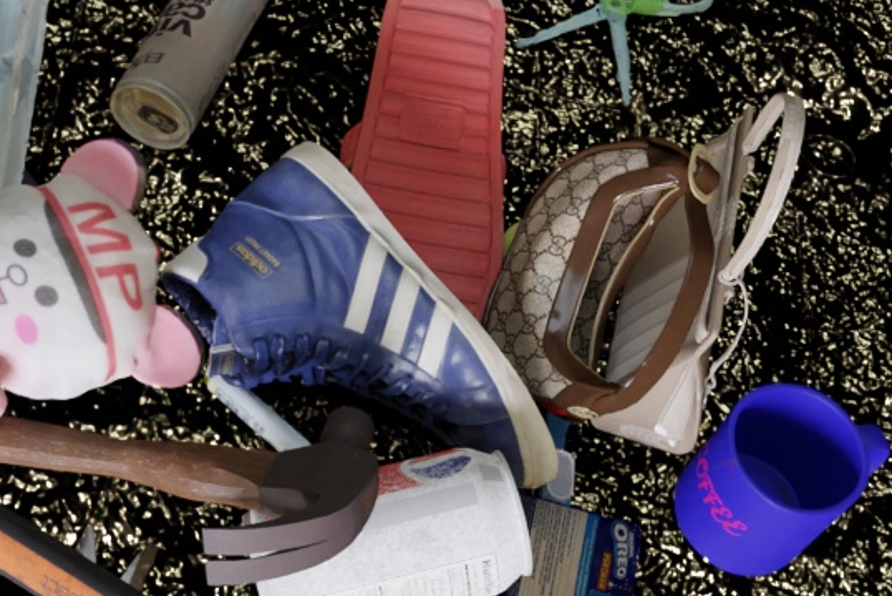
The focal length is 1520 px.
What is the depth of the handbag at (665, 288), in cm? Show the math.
Opposite edges: (783, 90), (651, 448)
Real size across the line of sight: about 21.4 cm
Size in the image = sqrt((783 - 651)^2 + (448 - 90)^2) = 382 px
Depth = focal length * real size / size in the image = 1520 * 21.4 / 382 = 85.2 cm
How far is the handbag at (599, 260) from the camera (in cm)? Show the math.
Opposite edges: (593, 146), (593, 423)
Real size across the line of sight: about 15.3 cm
Size in the image = 423 - 146 = 277 px
Depth = focal length * real size / size in the image = 1520 * 15.3 / 277 = 84.0 cm
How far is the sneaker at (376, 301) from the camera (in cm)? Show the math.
Opposite edges: (266, 170), (538, 488)
Real size across the line of sight: about 22.7 cm
Size in the image = sqrt((538 - 266)^2 + (488 - 170)^2) = 418 px
Depth = focal length * real size / size in the image = 1520 * 22.7 / 418 = 82.5 cm
